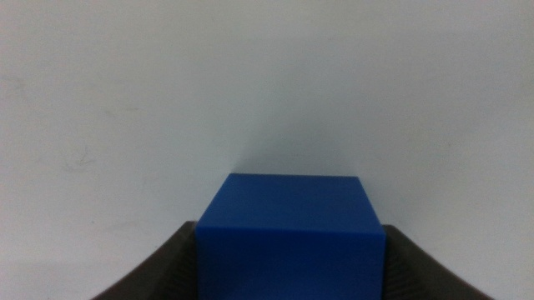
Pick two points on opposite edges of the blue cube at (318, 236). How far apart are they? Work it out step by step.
True size: about 5.3 cm
Endpoints: (195, 236), (385, 236)
Size in the image = 385 - 195 = 190 px
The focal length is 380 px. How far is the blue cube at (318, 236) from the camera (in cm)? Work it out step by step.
Depth = focal length * true size / size in the image = 380 * 5.3 / 190 = 10.6 cm
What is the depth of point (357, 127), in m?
0.149
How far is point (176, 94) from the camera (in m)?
0.155
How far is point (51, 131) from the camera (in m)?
0.164
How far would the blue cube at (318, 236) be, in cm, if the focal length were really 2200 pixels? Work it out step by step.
Depth = focal length * true size / size in the image = 2200 * 5.3 / 190 = 61.4 cm
